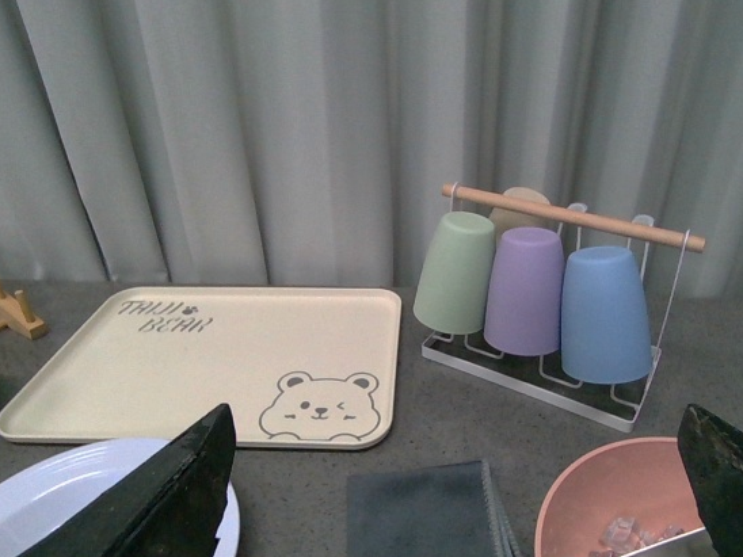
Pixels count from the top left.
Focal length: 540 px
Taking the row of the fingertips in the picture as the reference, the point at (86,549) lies below it.
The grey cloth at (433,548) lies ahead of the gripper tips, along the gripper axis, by 17.1cm.
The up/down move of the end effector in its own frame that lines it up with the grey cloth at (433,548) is 28.4cm down.
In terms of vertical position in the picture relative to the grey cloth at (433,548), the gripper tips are further up.
